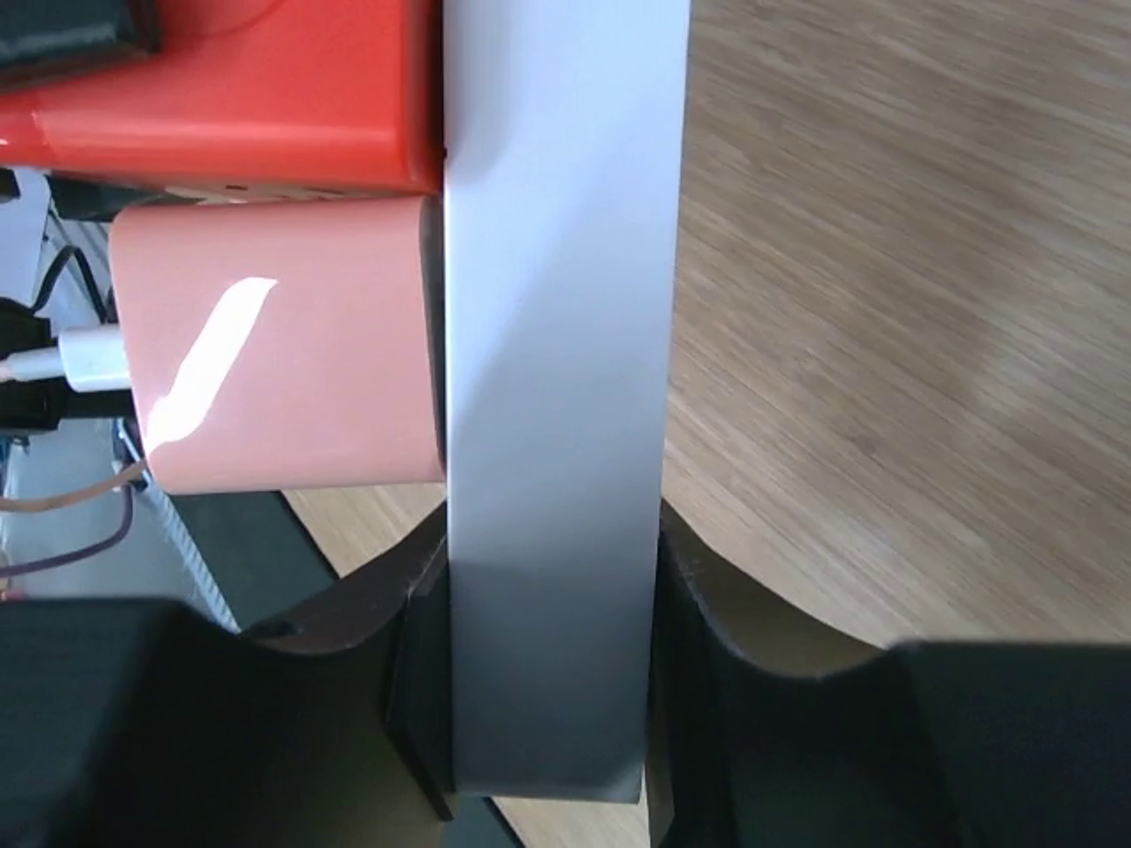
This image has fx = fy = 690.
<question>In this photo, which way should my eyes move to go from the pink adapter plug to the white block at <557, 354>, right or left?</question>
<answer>Right.</answer>
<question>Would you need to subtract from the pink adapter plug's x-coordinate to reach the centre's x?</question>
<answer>No.</answer>
